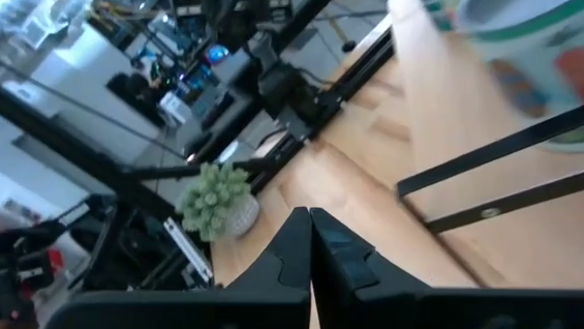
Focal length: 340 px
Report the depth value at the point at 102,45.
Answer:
about 4542 mm
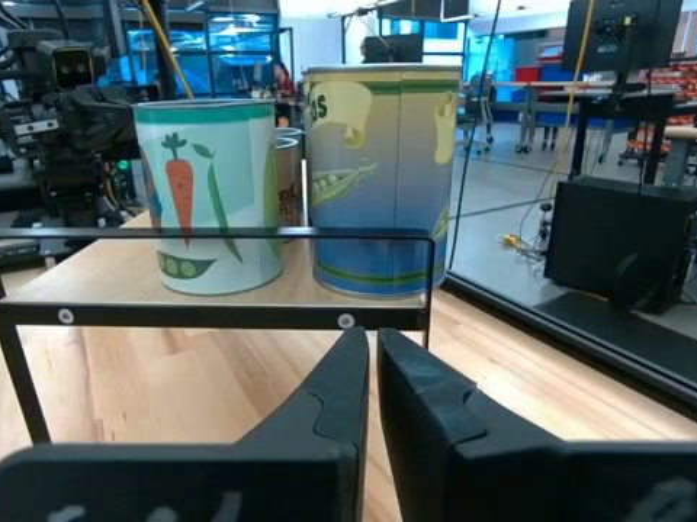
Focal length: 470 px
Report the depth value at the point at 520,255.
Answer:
about 2854 mm
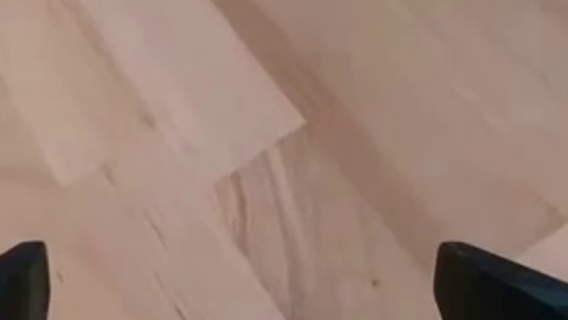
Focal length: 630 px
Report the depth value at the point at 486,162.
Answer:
about 225 mm
